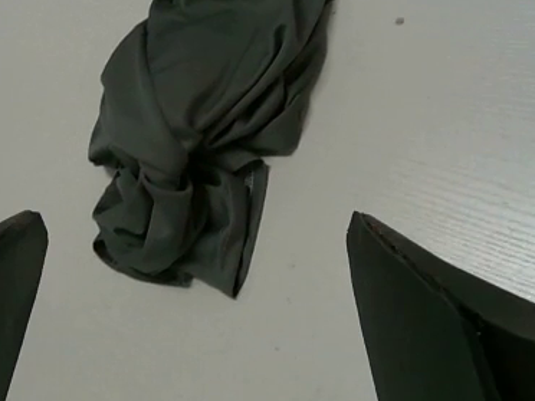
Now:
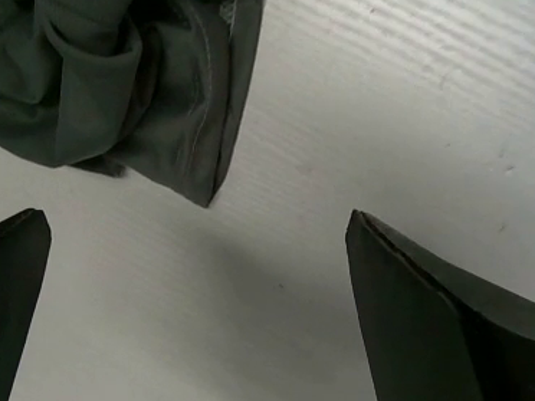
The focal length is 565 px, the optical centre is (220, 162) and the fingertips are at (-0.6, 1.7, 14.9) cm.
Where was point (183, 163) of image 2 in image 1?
[217, 261]
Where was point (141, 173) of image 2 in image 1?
[198, 278]
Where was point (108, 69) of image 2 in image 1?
[173, 197]
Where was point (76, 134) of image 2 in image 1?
[155, 239]
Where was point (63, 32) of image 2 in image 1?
[150, 178]
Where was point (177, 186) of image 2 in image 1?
[216, 282]
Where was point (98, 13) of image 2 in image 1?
[166, 167]
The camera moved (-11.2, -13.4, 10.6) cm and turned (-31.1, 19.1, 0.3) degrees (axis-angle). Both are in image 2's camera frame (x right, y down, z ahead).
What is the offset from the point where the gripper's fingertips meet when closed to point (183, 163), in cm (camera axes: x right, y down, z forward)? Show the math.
Match in image 1: (217, 261)
Lens distortion: small
With the camera's turn undone = (217, 261) rotated by (31.1, -19.1, -0.3) degrees = (9, -63)
Parallax in y = -63 - 163 = -226 px
Pixels from centre = -63 - 162 = -225 px
Depth = (focal length · move down - pixels from centre · move ahead) / parallax = (565 · (-13.4) - (-225) · 10.6) / (-226) = (-7571 - (-2385)) / (-226) = -5186 / (-226) = 22.9 cm
Right of the camera = (x - centre x) · depth / focal length = (183 - 220) · 22.9 / 565 = -1.5 cm
Down from the camera = (y - centre y) · depth / focal length = (163 - 162) · 22.9 / 565 = 0.0 cm
From the fingertips = (right, down, depth) - fingertips = (-1.5, 0.0, 22.9) - (-0.6, 1.7, 14.9) = (-0.9, -1.7, 8.0) cm
If I closed now, would that point be between the fingertips? no
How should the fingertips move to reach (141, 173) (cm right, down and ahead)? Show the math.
Match in image 1: (198, 278)
Lens distortion: small
With the camera's turn undone = (198, 278) rotated by (31.1, -19.1, -0.3) degrees = (-11, -44)
Parallax in y = -44 - 173 = -217 px
Pixels from centre = -44 - 162 = -206 px
Depth = (focal length · move down - pixels from centre · move ahead) / parallax = (565 · (-13.4) - (-206) · 10.6) / (-217) = (-7571 - (-2183.6)) / (-217) = -5387.4 / (-217) = 24.8 cm
Right of the camera = (x - centre x) · depth / focal length = (141 - 220) · 24.8 / 565 = -3.5 cm
Down from the camera = (y - centre y) · depth / focal length = (173 - 162) · 24.8 / 565 = 0.5 cm
From the fingertips = (right, down, depth) - fingertips = (-3.5, 0.5, 24.8) - (-0.6, 1.7, 14.9) = (-2.9, -1.2, 9.9) cm
If I closed now, would that point be between the fingertips? no
